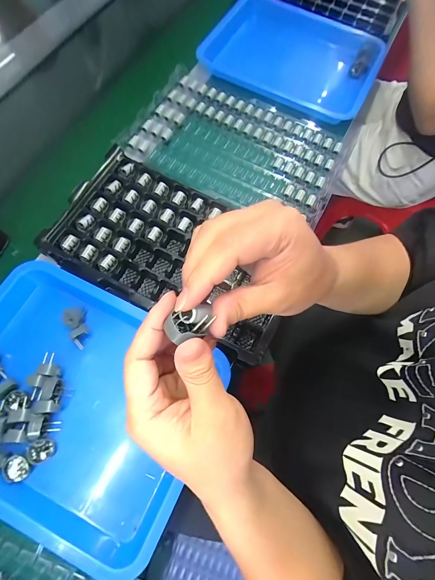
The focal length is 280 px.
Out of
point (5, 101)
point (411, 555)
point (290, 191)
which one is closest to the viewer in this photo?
point (411, 555)

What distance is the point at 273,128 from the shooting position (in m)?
0.509

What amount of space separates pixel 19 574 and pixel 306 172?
645 mm

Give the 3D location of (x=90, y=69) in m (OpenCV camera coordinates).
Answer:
(-0.640, -1.114, 1.407)

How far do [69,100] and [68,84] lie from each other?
108 mm

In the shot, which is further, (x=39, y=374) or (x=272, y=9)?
(x=272, y=9)

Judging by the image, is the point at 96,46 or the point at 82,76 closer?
the point at 96,46

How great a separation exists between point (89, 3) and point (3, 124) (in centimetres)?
111.1

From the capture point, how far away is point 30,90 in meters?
1.578

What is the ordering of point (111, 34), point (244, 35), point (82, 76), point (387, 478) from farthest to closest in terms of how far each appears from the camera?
point (82, 76) → point (111, 34) → point (244, 35) → point (387, 478)

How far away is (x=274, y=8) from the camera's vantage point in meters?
0.583

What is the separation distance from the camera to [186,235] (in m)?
0.422

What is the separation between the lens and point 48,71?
146.0 centimetres

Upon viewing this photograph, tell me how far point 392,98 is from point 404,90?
0.137 ft

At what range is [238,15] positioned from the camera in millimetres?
673

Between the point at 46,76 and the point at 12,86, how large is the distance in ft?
0.745

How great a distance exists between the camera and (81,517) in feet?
1.055

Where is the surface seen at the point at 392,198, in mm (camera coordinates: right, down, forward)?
(473, -247, 752)

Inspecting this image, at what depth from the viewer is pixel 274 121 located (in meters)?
0.513

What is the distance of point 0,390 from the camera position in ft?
1.128

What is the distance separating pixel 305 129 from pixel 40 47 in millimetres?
1568

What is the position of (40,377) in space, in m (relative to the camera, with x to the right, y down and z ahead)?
(-0.220, 0.109, 0.348)

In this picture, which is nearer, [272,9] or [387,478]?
[387,478]
